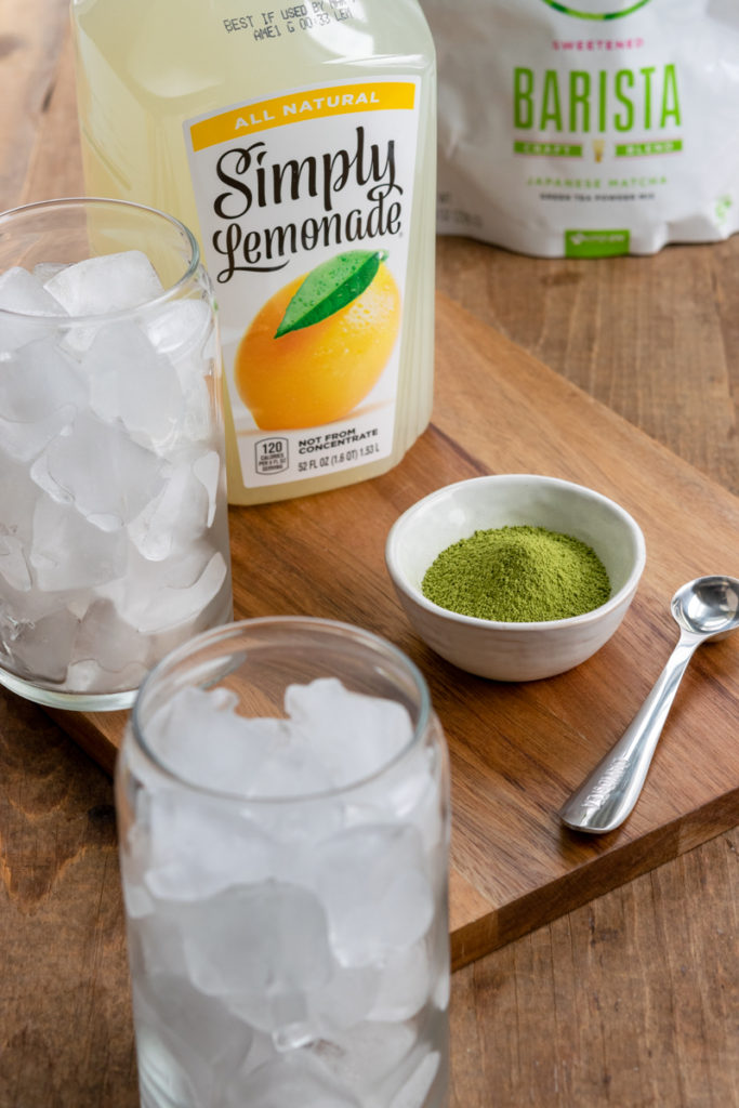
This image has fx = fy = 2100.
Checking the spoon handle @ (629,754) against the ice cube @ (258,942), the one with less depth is the ice cube.
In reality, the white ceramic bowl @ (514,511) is 7 cm wide.
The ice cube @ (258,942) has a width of 3 cm.
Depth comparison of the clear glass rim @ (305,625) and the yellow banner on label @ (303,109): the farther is the yellow banner on label.
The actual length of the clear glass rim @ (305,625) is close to 7 cm.
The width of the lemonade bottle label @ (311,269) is 6 cm.
